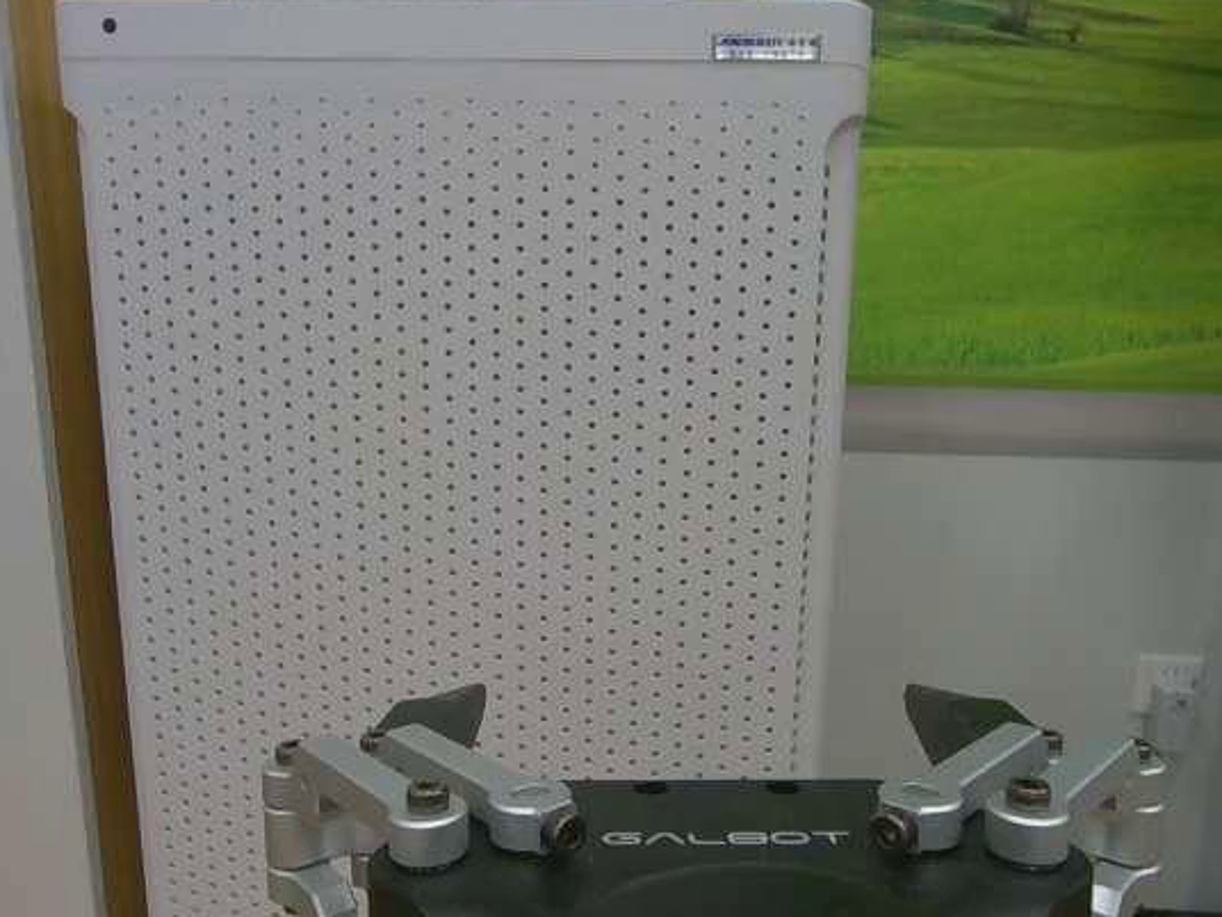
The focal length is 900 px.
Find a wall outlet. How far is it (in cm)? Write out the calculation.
Location: (1172, 671)
Endpoints: (1135, 682), (1201, 686)
Apparent size = √((1201 - 1135)² + (686 - 682)²) = 66 px
True size ≈ 8.4 cm
Depth = focal length × true size / apparent size = 900 × 8.4 / 66 = 114.5 cm
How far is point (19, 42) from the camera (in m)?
0.654
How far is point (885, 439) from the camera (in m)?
1.147
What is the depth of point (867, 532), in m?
1.173
